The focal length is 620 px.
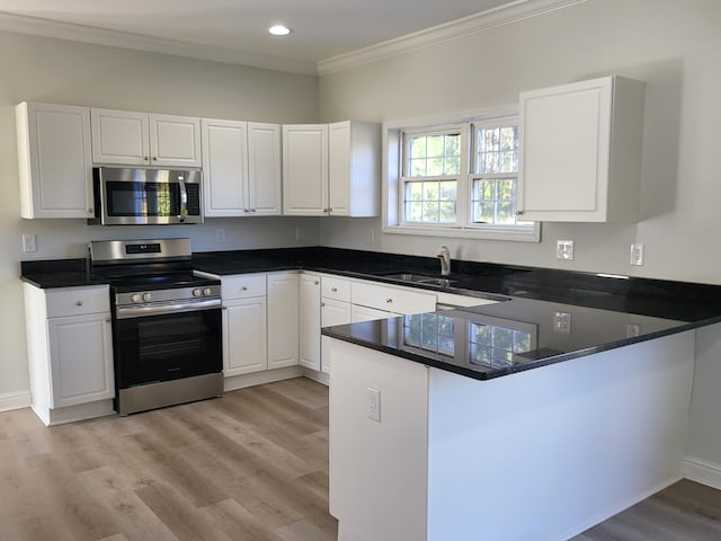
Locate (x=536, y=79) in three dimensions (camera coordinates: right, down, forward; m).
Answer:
(1.10, -1.20, 3.87)

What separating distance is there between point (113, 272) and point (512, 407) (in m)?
3.34

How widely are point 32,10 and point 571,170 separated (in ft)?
11.5

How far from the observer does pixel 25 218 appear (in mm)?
4297

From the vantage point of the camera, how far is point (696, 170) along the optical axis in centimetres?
314

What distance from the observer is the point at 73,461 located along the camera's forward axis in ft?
11.3

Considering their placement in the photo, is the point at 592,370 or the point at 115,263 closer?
the point at 592,370

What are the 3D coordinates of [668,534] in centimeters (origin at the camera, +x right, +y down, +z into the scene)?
(135, 115, 270)

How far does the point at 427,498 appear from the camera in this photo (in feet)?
6.93

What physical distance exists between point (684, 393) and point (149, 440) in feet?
9.96

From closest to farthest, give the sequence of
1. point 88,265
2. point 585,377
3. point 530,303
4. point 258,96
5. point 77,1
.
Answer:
point 585,377, point 530,303, point 77,1, point 88,265, point 258,96

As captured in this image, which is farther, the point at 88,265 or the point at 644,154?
the point at 88,265

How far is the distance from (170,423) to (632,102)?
3.36 meters

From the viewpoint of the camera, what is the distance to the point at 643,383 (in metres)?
2.90

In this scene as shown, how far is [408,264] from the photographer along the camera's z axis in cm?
489

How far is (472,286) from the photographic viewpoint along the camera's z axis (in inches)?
149

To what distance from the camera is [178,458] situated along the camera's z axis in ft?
11.5

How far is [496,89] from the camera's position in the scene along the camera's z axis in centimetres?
413

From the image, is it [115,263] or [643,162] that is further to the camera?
[115,263]

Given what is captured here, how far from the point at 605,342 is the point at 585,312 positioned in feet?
2.05

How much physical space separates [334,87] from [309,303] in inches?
79.9

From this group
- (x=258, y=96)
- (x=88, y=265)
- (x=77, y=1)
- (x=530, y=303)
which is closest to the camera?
(x=530, y=303)

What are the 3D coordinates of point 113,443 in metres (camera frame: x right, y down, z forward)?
(-1.48, 1.04, 3.71)
